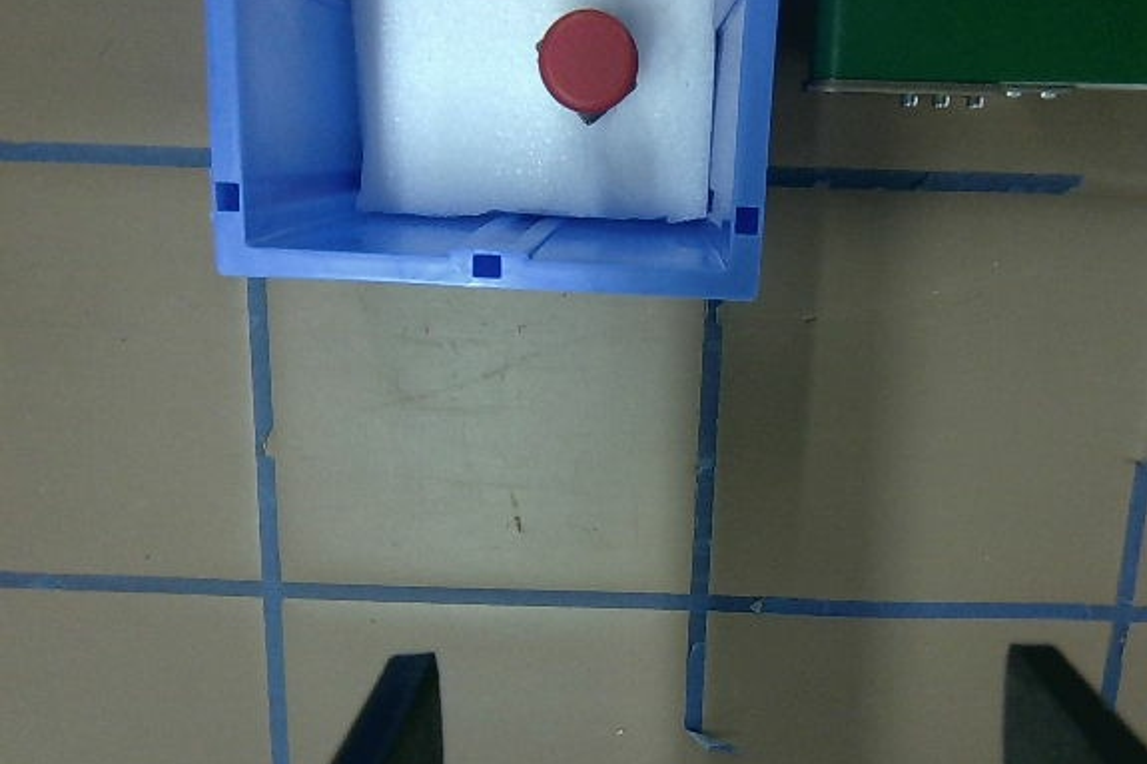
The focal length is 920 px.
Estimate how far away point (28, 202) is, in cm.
47.4
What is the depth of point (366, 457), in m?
0.50
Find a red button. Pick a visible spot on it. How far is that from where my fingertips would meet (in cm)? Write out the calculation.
Where the fingertips would meet: at (715, 674), depth ≈ 16.0 cm
Red button: at (587, 60), depth ≈ 35.2 cm
Forward = object depth - fingertip depth = 35.2 - 16.0 = 19.2 cm
Right of the fingertips ≈ -3.4 cm
Down from the fingertips ≈ -16.5 cm
Straight-line distance = sqrt(forward^2 + right^2 + down^2) = sqrt(19.2^2 + (-3.4)^2 + (-16.5)^2) = 25.5 cm
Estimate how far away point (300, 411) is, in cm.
49.8
